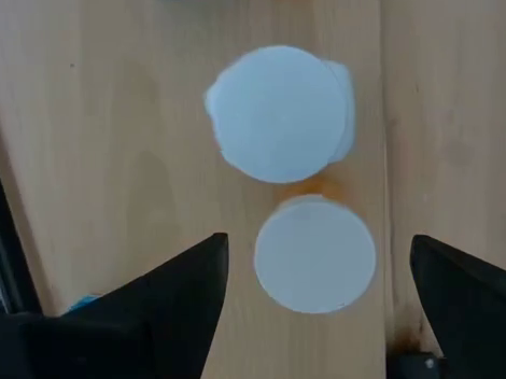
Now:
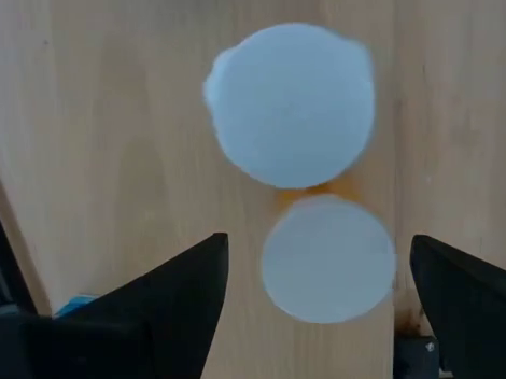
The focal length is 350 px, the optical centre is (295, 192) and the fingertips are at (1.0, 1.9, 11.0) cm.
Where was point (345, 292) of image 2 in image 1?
[330, 282]
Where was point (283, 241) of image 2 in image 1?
[274, 235]
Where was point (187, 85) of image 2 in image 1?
[194, 99]
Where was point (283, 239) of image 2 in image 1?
[274, 233]
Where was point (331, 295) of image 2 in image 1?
[318, 284]
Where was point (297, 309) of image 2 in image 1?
[289, 299]
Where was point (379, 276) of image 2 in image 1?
[361, 268]
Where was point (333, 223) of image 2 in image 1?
[318, 219]
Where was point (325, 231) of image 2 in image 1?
[311, 226]
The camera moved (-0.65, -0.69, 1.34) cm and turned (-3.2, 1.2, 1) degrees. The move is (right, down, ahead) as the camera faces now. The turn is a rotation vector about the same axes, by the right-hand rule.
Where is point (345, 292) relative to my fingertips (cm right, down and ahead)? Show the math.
In image 1: (330, 282)
Lens distortion: small
With the camera's turn undone = (330, 282) rotated by (3.2, -1.2, -1) degrees = (324, 261)
Parallax in y = 261 - 292 = -31 px
Pixels from centre = 261 - 192 = 69 px
Depth = (focal length × move down - pixels from centre × move ahead) / parallax = (350 × (-0.69) - 69 × 1.34) / (-31) = (-241.5 - 92.46) / (-31) = -333.96 / (-31) = 10.8 cm
Right of the camera = (x - centre x) × depth / focal length = (345 - 295) × 10.8 / 350 = 1.5 cm
Down from the camera = (y - centre y) × depth / focal length = (292 - 192) × 10.8 / 350 = 3.1 cm
Offset = (right, down, depth) - fingertips = (1.5, 3.1, 10.8) - (1.0, 1.9, 11.0) = (0.5, 1.2, -0.2) cm
Between the fingers? maybe
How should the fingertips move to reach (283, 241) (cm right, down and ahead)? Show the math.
In image 1: (274, 235)
Lens distortion: small
With the camera's turn undone = (274, 235) rotated by (3.2, -1.2, -1) degrees = (267, 216)
Parallax in y = 216 - 241 = -25 px
Pixels from centre = 216 - 192 = 24 px
Depth = (focal length × move down - pixels from centre × move ahead) / parallax = (350 × (-0.69) - 24 × 1.34) / (-25) = (-241.5 - 32.16) / (-25) = -273.66 / (-25) = 10.9 cm
Right of the camera = (x - centre x) × depth / focal length = (283 - 295) × 10.9 / 350 = -0.4 cm
Down from the camera = (y - centre y) × depth / focal length = (241 - 192) × 10.9 / 350 = 1.5 cm
Offset = (right, down, depth) - fingertips = (-0.4, 1.5, 10.9) - (1.0, 1.9, 11.0) = (-1.4, -0.4, -0.1) cm
Between the fingers? yes
